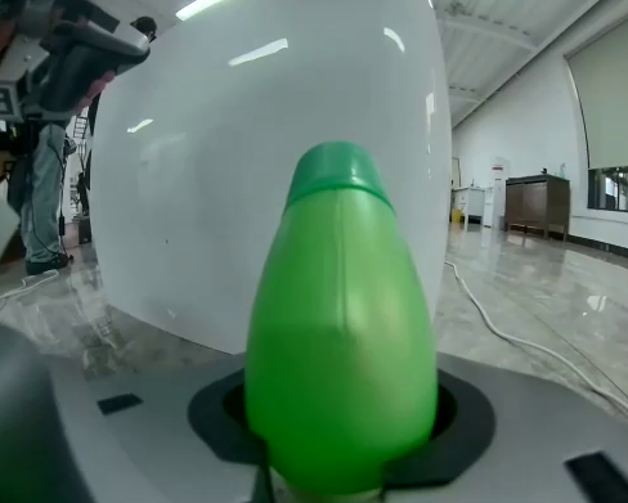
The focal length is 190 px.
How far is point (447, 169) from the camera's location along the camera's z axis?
0.189 meters

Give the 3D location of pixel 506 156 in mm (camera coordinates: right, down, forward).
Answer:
(3322, -1708, 2251)

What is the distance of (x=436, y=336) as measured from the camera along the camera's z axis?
290mm

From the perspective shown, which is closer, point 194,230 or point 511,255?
point 194,230

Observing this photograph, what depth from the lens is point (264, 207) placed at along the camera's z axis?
0.710ft

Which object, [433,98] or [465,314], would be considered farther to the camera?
[465,314]

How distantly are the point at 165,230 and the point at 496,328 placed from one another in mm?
592

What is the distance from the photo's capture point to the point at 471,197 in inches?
125.34

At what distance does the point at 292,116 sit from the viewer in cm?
19.2

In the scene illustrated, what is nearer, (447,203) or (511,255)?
(447,203)

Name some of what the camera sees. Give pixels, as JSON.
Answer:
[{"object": "bottle", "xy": [342, 324]}]

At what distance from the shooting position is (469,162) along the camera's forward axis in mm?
3481

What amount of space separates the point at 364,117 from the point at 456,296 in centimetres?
48.1

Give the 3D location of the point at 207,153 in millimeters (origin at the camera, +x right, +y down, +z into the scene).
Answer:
(-139, -124, 224)

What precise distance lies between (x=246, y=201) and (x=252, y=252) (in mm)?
61

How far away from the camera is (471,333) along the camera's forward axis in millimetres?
275

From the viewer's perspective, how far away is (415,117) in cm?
16.4

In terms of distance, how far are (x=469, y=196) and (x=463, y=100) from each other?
2126mm
